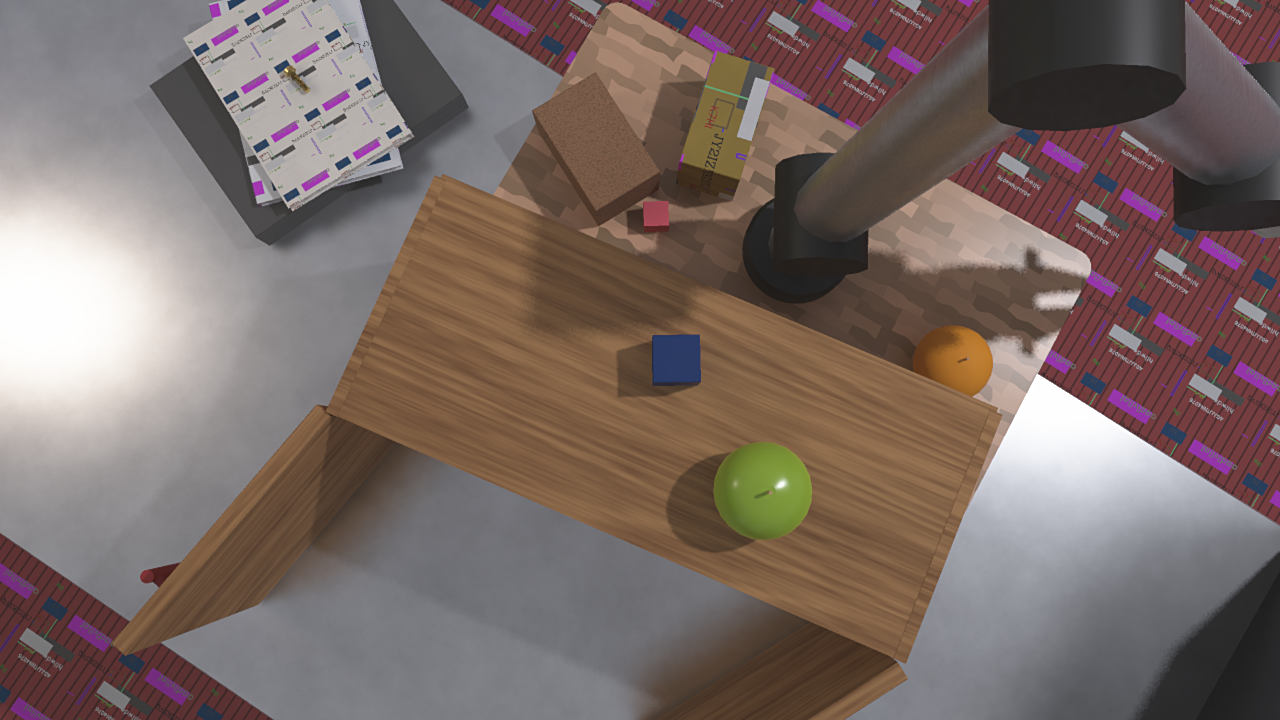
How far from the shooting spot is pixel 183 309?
98.6 centimetres

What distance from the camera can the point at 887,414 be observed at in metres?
0.723

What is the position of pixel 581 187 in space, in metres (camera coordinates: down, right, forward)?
(-0.168, -0.057, 0.934)

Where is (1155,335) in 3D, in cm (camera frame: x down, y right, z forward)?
(-4.1, 86.2, 160.5)

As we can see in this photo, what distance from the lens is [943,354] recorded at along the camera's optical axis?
91.7cm

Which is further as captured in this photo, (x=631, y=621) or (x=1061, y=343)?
(x=1061, y=343)

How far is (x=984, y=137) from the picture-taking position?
0.540 meters

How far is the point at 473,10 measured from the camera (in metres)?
1.660

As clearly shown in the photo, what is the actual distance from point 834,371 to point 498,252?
0.271 metres

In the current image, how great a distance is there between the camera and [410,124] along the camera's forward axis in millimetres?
967

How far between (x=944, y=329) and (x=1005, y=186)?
0.813 meters

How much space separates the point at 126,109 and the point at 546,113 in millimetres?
452

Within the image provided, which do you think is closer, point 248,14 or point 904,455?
point 904,455

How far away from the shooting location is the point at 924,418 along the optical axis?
722 mm

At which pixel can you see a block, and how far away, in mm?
(676, 360), 692 mm

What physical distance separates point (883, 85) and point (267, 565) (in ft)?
4.158

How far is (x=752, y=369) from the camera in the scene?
72.6 centimetres

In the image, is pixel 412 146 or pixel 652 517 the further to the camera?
pixel 412 146
